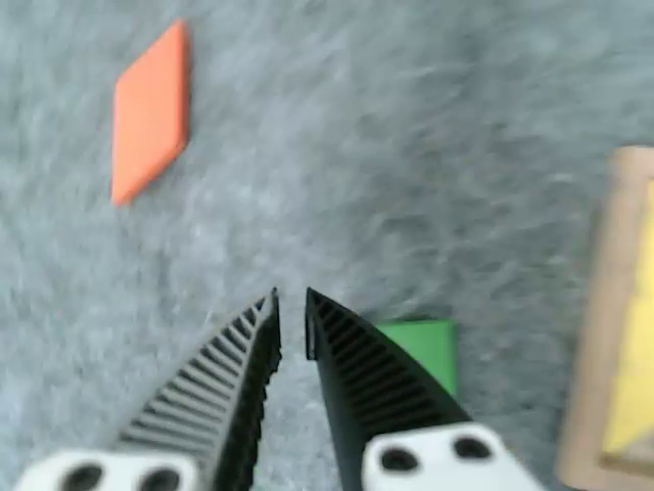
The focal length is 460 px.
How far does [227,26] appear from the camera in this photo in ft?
0.590

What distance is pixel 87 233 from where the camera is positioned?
188 millimetres

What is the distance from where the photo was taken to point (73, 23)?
18.6cm

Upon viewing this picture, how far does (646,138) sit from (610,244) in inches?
1.60

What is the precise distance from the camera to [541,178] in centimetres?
16.9

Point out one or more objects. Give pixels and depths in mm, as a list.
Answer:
- orange parallelogram (150, 112): 174 mm

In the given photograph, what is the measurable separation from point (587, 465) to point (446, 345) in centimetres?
6.3

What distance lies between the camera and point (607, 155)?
0.167 meters

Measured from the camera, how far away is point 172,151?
17.5 centimetres

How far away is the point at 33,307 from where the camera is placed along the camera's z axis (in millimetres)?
191

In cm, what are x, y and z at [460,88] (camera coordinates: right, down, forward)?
(5.0, -5.9, 17.1)

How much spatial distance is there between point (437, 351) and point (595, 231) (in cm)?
7.1

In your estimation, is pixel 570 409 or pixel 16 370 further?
pixel 16 370

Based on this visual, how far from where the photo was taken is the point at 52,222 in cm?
18.9

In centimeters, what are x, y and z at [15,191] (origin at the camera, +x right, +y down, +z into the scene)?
(-12.7, -2.3, 19.1)

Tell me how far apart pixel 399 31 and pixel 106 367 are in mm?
175
